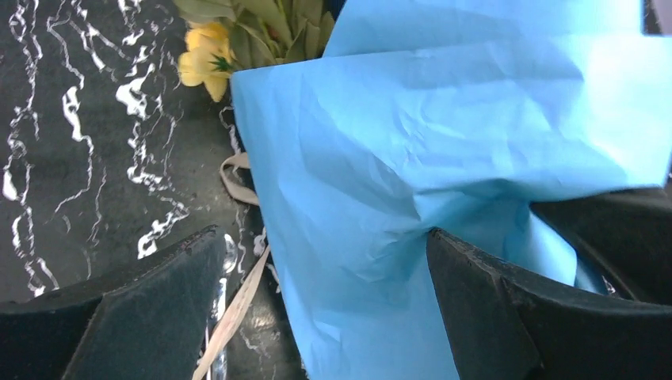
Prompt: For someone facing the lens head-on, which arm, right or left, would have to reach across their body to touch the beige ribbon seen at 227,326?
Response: Left

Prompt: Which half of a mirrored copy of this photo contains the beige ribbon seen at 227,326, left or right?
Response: Right

